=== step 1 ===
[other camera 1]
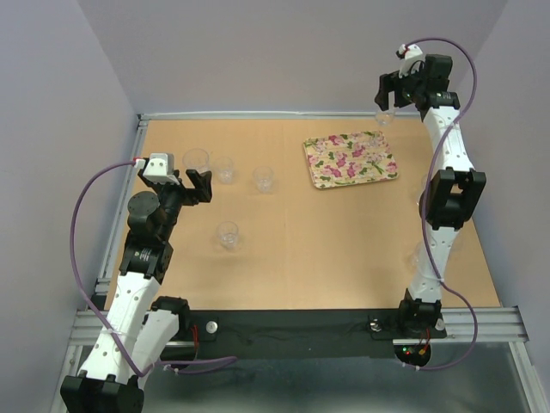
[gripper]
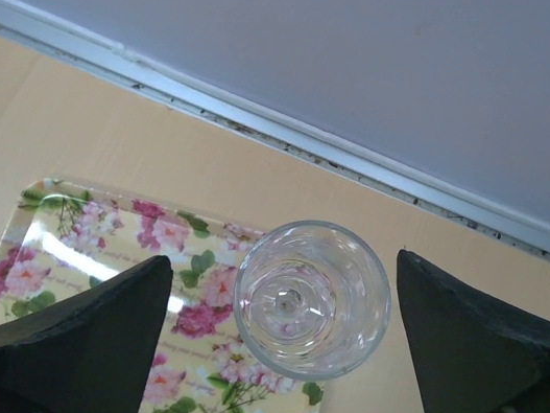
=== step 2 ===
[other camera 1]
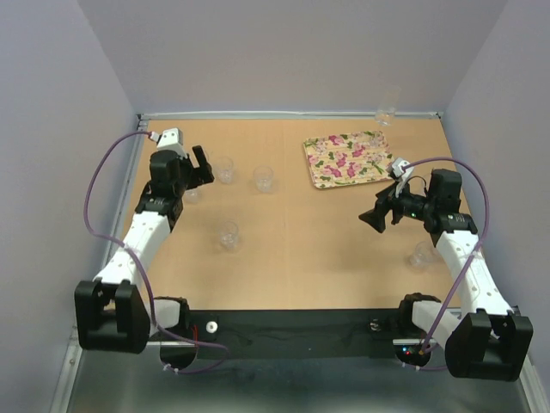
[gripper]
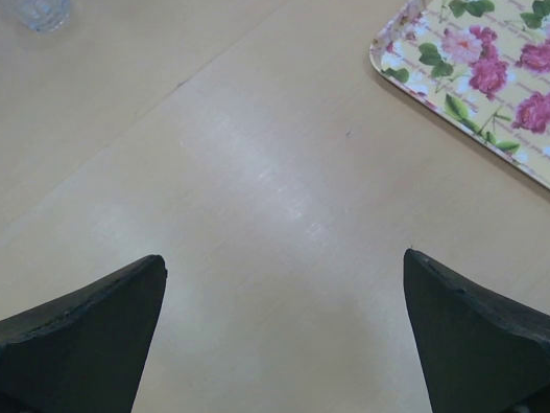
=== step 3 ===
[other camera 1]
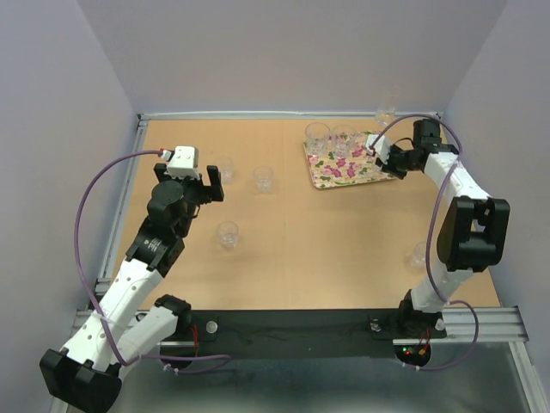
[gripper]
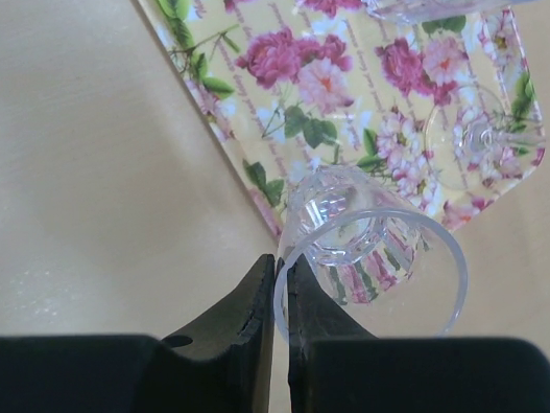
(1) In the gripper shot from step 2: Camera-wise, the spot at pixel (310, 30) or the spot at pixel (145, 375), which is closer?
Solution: The spot at pixel (145, 375).
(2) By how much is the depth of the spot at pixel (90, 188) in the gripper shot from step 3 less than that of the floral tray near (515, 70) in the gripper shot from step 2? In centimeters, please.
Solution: 10.0 cm.
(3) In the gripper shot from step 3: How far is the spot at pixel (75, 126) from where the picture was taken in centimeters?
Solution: 21.3 cm.
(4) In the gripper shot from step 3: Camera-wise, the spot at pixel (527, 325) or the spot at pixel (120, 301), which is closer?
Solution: The spot at pixel (120, 301).
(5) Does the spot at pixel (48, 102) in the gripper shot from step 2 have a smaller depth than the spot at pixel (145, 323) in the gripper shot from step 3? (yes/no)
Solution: No.
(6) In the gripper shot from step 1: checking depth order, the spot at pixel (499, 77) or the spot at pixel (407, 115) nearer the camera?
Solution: The spot at pixel (499, 77).
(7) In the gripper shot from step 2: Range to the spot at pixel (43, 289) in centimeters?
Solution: 34.1 cm.
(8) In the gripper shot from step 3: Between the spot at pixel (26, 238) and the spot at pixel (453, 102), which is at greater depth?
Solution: The spot at pixel (453, 102).
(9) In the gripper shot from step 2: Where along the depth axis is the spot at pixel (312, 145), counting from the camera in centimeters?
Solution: 33.7 cm.
